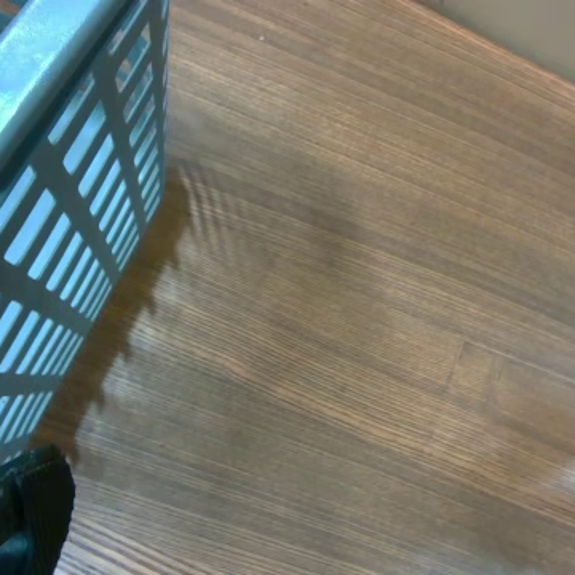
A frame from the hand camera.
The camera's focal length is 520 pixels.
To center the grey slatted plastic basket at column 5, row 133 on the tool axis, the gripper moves 0.067 metres left and 0.054 metres up.
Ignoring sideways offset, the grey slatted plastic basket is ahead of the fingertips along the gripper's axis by 0.039 metres.
